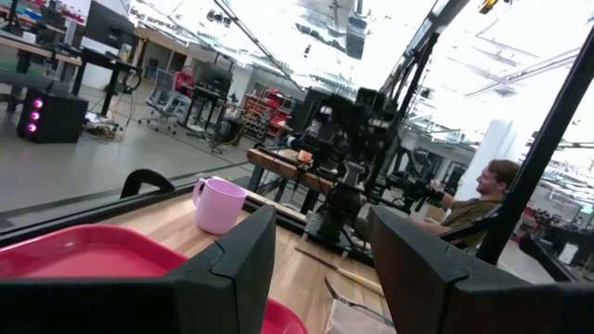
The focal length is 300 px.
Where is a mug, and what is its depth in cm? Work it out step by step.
Pixel: (219, 196)
Endpoints: (207, 231), (224, 180)
Apparent size = √((224 - 207)² + (231 - 180)²) = 54 px
True size ≈ 11.3 cm
Depth = focal length × true size / apparent size = 300 × 11.3 / 54 = 62.8 cm
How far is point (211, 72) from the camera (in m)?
5.248
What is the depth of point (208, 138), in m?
5.523
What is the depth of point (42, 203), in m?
2.060
